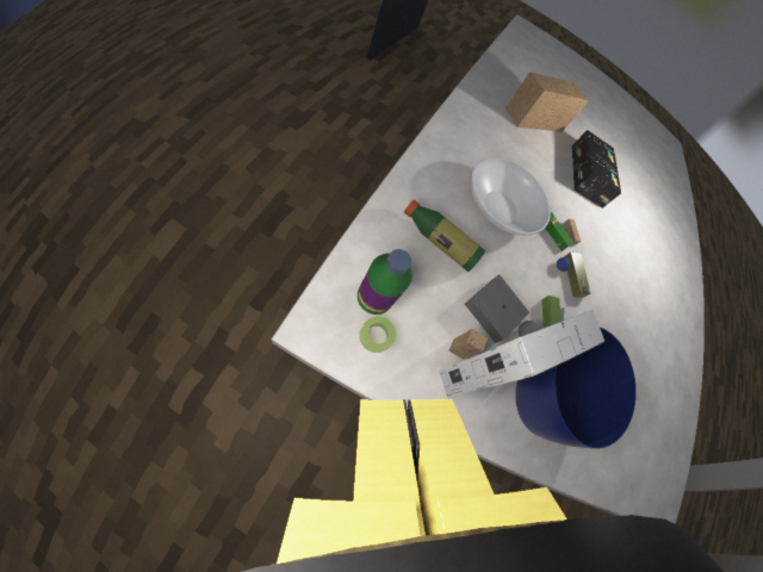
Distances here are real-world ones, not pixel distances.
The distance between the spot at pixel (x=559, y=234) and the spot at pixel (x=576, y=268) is 83 millimetres.
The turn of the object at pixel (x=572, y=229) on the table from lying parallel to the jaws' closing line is 87°.
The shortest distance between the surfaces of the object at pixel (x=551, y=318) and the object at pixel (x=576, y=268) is 64 millimetres.
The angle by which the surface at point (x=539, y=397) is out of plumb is 6°.
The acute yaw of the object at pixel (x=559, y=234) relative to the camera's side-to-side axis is 56°.
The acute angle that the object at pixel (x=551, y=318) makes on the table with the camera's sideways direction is 84°.
